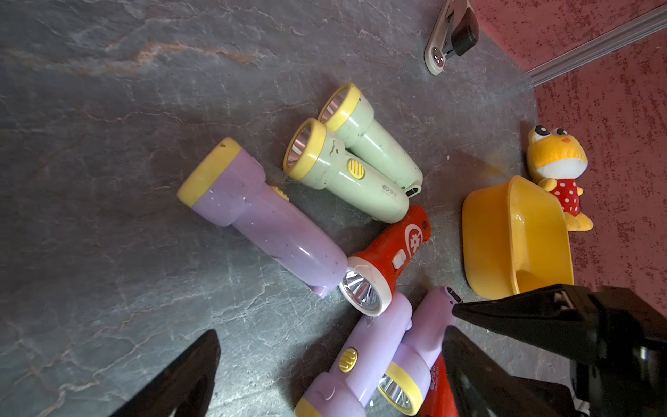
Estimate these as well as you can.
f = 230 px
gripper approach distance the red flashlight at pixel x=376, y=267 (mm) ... 80
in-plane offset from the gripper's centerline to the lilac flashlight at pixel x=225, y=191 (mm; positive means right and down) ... -58, -37
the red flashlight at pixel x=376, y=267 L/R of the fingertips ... right
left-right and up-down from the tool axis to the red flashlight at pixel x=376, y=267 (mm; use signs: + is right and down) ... 35, 33
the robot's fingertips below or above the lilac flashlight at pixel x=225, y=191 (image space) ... below
